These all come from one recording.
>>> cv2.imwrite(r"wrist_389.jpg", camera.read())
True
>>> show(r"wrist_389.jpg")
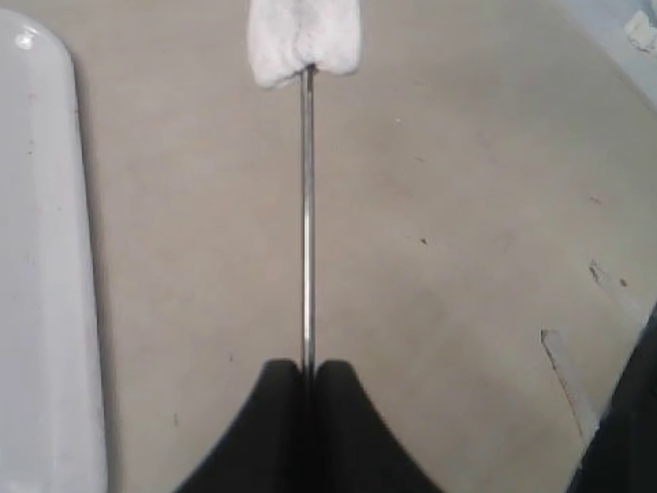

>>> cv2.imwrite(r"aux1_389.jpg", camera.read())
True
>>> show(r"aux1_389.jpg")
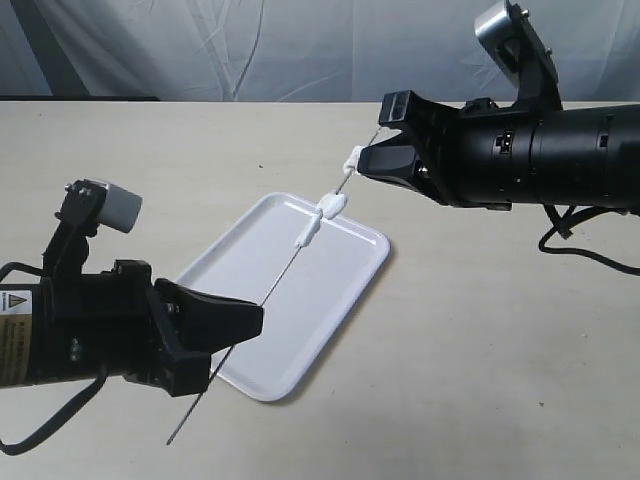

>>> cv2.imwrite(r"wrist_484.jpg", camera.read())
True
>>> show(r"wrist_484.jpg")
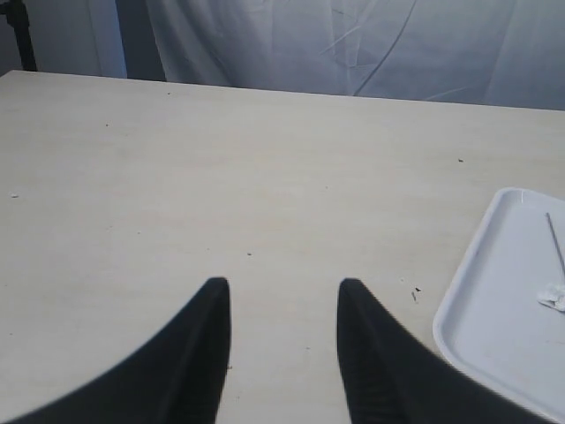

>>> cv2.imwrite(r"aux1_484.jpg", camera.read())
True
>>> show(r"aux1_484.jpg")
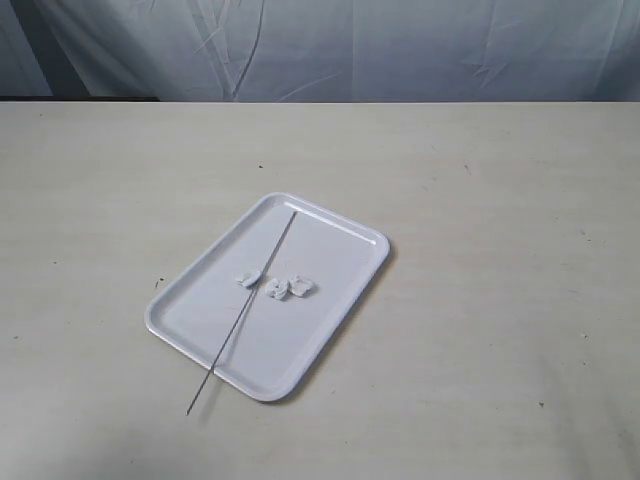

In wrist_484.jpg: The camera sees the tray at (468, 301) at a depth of 31.9 centimetres.
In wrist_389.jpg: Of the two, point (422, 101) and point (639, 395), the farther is point (422, 101).
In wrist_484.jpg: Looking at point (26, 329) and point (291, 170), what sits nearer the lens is point (26, 329).
